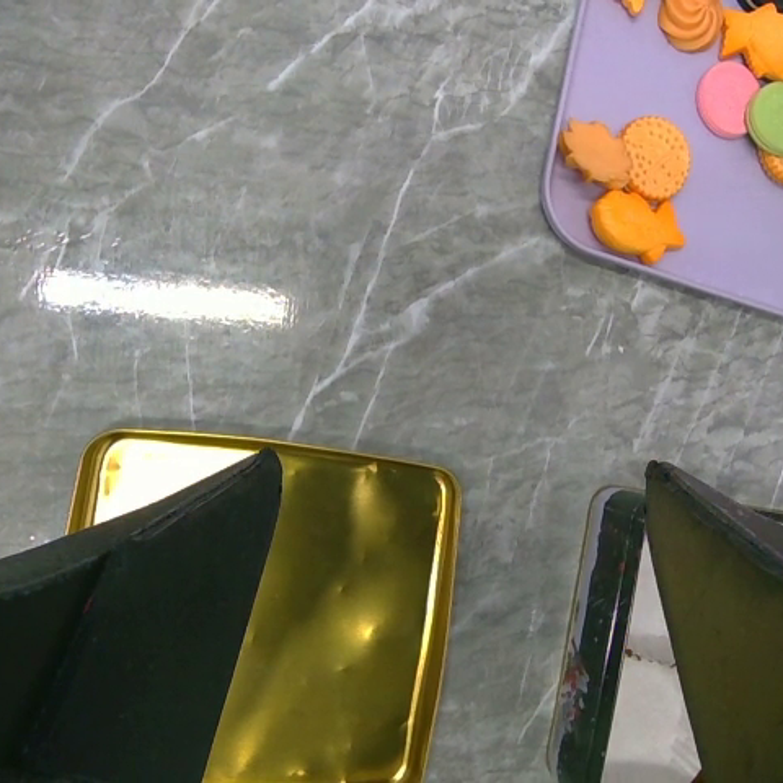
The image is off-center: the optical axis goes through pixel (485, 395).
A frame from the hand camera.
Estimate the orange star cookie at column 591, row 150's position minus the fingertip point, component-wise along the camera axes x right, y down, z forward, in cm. (6.2, -14.8, 19.0)
